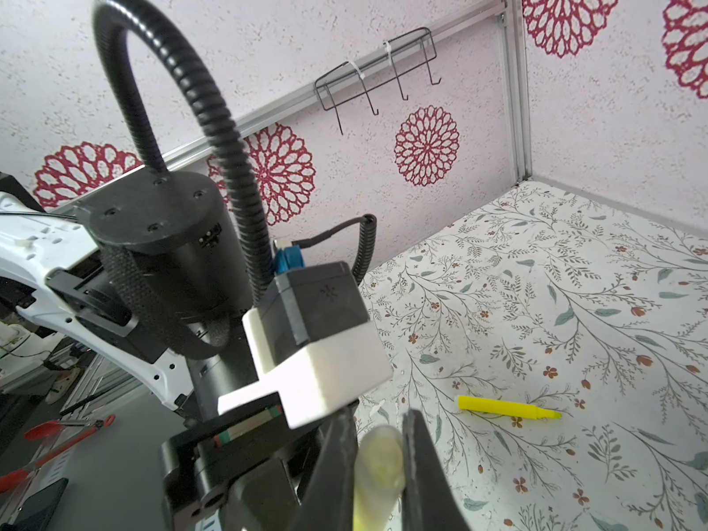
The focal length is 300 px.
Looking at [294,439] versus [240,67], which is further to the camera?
[240,67]

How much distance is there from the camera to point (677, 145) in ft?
1.409

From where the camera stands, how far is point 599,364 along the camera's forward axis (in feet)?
1.169

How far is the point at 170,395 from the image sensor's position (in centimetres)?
38.7

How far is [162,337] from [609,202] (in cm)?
74.5

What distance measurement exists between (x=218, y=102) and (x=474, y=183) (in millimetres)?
789

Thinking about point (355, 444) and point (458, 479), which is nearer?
point (355, 444)

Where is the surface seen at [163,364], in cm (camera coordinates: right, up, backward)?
(-23.0, -11.3, -38.5)

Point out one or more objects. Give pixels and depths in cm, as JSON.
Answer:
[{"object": "translucent pen cap", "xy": [378, 459], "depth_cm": 7.2}, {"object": "bare yellow pen", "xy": [509, 407], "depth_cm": 36.1}]

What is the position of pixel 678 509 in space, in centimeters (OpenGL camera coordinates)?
(29.5, -20.6, -24.8)

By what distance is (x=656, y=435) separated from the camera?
0.943 ft

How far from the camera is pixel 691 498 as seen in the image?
24.8cm

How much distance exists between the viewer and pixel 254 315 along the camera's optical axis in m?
0.119

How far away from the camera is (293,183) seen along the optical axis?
2.160 ft

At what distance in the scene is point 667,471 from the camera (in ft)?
0.874

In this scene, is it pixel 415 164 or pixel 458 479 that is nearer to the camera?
pixel 458 479

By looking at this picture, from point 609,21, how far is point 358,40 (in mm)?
428

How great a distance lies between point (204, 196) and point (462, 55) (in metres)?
0.683
